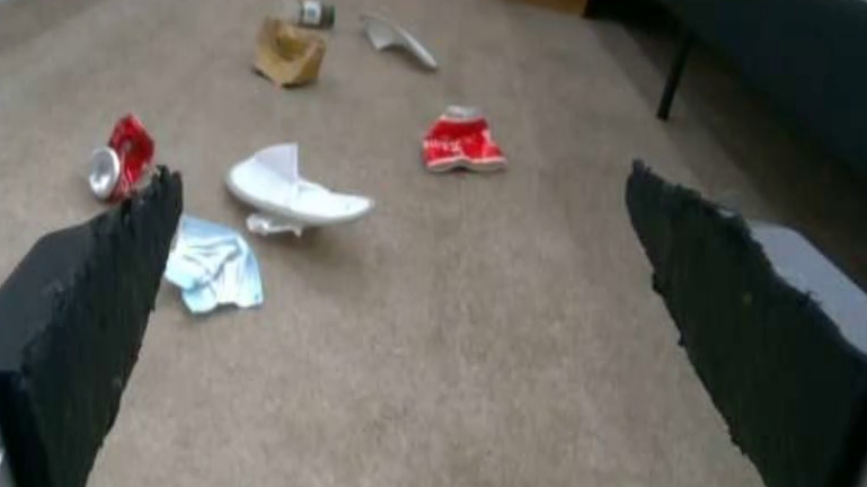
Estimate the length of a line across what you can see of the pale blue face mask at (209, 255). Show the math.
Real size ~ 10.3 cm
Edges: (205, 221), (216, 307)
Size in the image = sqrt((216 - 205)**2 + (307 - 221)**2) = 87 px
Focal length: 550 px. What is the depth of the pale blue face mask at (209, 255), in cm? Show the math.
Depth = focal length * real size / size in the image = 550 * 10.3 / 87 = 65.1 cm
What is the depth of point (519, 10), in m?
1.93
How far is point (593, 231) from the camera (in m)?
0.91
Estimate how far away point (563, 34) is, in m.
1.77
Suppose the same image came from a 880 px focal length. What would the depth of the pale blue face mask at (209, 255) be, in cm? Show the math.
Depth = focal length * real size / size in the image = 880 * 10.3 / 87 = 104.2 cm
